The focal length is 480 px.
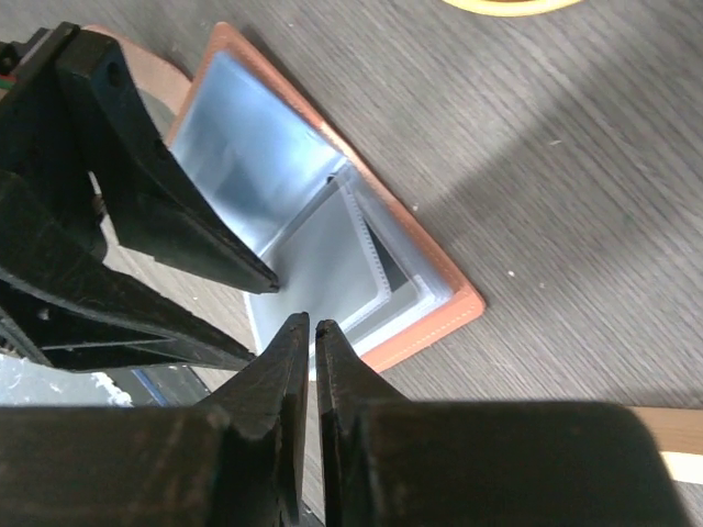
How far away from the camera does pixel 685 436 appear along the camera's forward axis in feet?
0.541

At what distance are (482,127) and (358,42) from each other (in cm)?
5.6

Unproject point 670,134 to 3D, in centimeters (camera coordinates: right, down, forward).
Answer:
(9.4, -3.8, 14.5)

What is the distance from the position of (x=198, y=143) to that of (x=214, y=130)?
0.014 metres

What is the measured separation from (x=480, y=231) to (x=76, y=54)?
0.150m

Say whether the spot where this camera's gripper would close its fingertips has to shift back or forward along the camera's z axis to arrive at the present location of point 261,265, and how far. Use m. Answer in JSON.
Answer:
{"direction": "forward", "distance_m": 0.060}

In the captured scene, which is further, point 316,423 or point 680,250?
point 316,423

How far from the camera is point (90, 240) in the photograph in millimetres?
187

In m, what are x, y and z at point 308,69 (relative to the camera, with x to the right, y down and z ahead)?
(-0.018, -0.078, 0.191)

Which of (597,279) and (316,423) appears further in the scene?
(316,423)

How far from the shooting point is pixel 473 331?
20.5cm

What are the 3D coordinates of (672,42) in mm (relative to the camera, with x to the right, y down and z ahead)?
(88, -61, 137)

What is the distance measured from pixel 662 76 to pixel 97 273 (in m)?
0.179

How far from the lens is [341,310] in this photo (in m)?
0.198

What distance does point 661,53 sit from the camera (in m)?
0.139

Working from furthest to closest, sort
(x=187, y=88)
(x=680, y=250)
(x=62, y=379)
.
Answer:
(x=62, y=379) > (x=187, y=88) > (x=680, y=250)

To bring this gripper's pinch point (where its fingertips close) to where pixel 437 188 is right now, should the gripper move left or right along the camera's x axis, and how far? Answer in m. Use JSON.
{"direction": "right", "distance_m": 0.046}

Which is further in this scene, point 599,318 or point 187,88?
point 187,88

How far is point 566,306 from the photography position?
0.596 feet

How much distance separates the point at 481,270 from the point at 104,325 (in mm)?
148

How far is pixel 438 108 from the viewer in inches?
6.83

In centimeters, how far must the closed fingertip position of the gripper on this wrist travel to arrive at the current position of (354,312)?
4.7

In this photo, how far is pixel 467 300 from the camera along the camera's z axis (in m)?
0.194

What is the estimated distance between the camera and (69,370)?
0.183 meters

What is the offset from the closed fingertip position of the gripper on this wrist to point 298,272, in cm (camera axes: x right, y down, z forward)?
(-1.2, -1.6, 6.8)

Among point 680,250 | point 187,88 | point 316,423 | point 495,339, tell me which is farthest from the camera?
point 316,423

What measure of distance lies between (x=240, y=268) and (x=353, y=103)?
0.274ft
